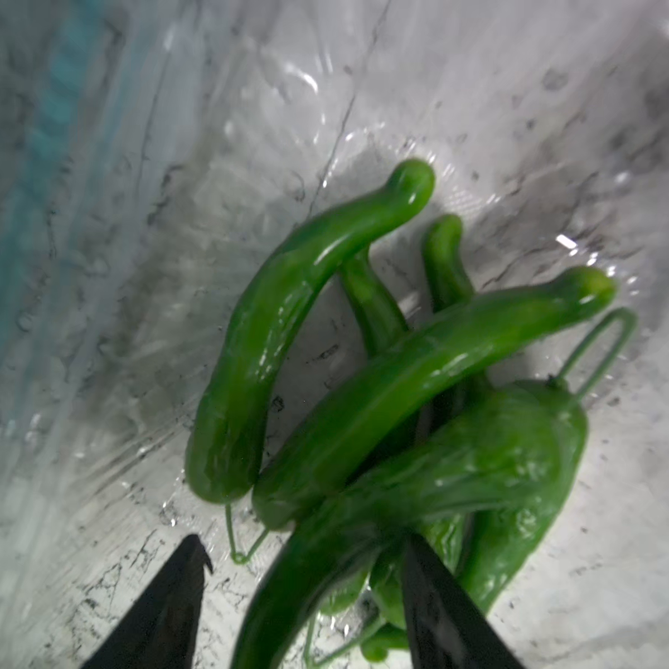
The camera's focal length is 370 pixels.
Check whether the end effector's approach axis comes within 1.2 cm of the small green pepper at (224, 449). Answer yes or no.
No.
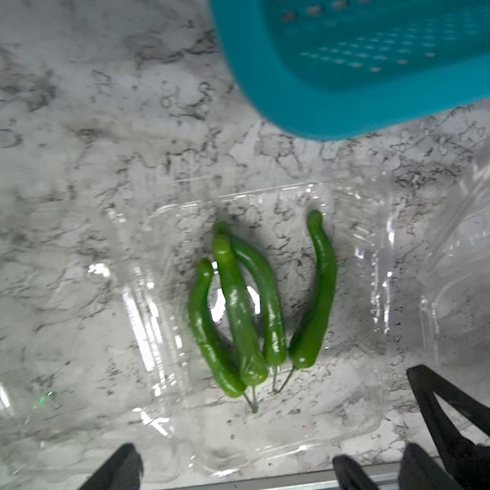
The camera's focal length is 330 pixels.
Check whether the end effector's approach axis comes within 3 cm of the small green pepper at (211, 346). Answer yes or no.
No.
